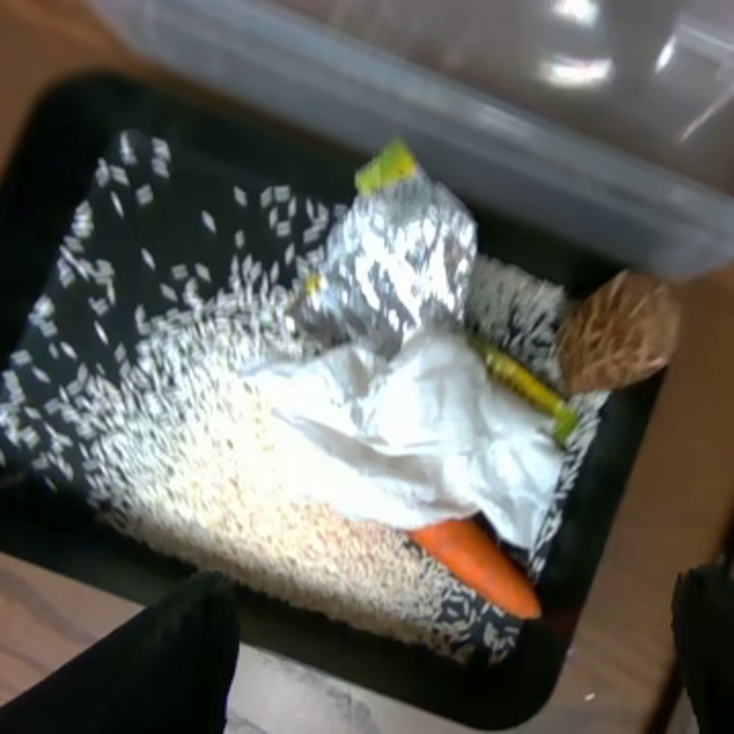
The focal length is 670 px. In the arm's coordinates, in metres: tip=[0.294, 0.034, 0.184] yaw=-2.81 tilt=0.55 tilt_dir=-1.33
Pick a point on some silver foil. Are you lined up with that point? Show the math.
Silver foil: at (391, 291)
Where the gripper would land: (429, 492)
Error right in the image ≈ -0.017 m
Error up in the image ≈ 0.081 m
Image right, in the arm's axes = (cos(yaw), sin(yaw)) = (cos(-2.81), sin(-2.81)) = (-0.946, -0.326)
Image up, in the arm's axes = (-sin(yaw), cos(yaw)) = (0.326, -0.946)
Move = error right * image right + error up * image up = -0.017 * (-0.946, -0.326) + 0.081 * (0.326, -0.946) = (0.042, -0.071) m
New position = tip + move = (0.294, 0.034) + (0.042, -0.071) = (0.336, -0.037) m
Length of the move = sqrt(0.042^2 + (-0.071)^2) = 0.082 m
Lined up (within 0.02 m)? 0.082 >= 0.02, so no
